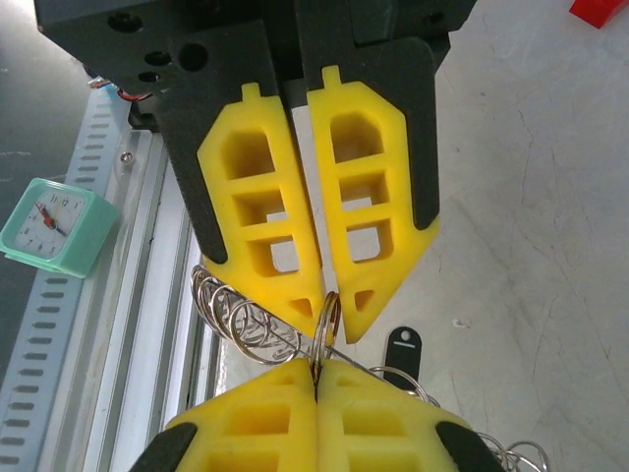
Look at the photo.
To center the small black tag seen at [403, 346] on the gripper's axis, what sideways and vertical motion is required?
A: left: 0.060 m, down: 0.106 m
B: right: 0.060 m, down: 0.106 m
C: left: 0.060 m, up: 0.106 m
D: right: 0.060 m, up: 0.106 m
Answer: B
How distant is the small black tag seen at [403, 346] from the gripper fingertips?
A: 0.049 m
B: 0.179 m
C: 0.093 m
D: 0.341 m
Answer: B
